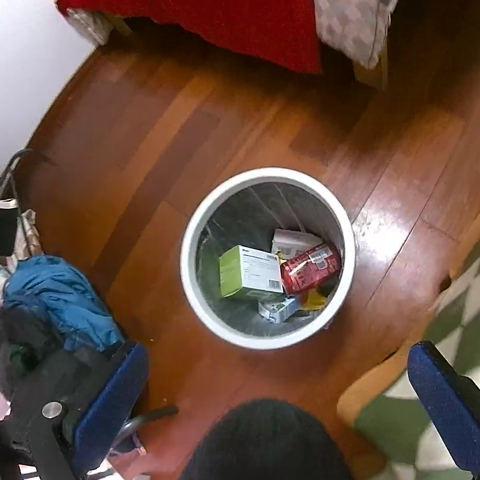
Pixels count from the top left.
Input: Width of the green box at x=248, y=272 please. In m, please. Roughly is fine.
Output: Around 0.10 metres across.
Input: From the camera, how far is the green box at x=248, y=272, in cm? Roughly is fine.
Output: About 46 centimetres.
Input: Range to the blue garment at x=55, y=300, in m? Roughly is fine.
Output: It's about 0.63 metres away.
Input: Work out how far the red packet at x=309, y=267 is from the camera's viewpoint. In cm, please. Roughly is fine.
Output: Estimated at 51 centimetres.
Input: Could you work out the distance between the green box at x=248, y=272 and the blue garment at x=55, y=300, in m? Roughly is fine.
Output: ~0.55 metres
